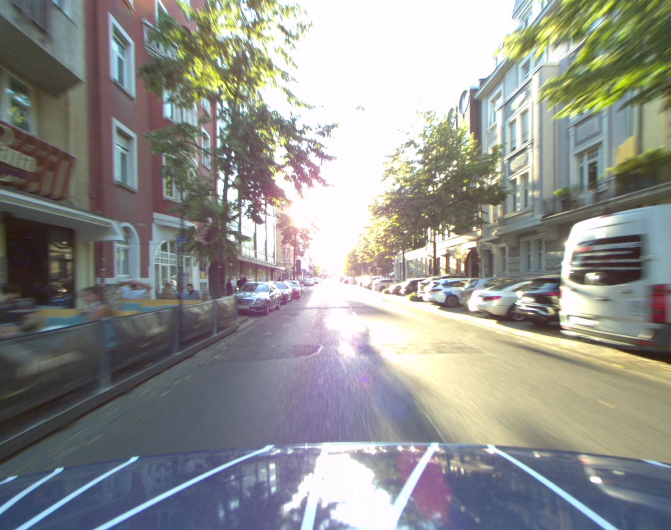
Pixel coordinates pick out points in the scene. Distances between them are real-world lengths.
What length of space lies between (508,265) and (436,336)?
15667 millimetres

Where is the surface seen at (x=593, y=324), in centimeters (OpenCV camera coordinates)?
(455, 107, 571)

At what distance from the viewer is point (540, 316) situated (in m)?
8.71

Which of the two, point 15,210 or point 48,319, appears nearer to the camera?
point 48,319

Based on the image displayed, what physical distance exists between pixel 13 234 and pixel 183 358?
7504 millimetres

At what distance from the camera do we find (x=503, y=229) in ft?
69.4

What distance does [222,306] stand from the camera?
8.19 metres

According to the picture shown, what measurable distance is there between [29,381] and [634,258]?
25.5 feet

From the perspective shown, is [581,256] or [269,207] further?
[269,207]

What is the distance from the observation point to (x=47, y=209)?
23.4ft

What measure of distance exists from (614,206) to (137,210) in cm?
1876

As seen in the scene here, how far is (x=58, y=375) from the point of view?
3097 millimetres

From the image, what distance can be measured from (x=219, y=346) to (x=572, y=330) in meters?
7.74

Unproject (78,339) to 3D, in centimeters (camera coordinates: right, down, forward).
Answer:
(-339, 99, 406)

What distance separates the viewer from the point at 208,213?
28.7 feet

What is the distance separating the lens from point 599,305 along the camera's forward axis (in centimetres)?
562

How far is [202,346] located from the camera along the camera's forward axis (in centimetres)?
702

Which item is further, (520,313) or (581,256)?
(520,313)

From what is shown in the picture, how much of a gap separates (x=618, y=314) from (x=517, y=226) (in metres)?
15.9

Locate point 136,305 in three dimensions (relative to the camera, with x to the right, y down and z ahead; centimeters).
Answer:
(-452, 93, 708)

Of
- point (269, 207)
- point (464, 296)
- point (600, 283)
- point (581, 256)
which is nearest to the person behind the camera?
point (600, 283)

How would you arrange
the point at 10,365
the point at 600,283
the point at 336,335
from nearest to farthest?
1. the point at 10,365
2. the point at 600,283
3. the point at 336,335

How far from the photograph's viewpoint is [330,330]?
33.3 feet
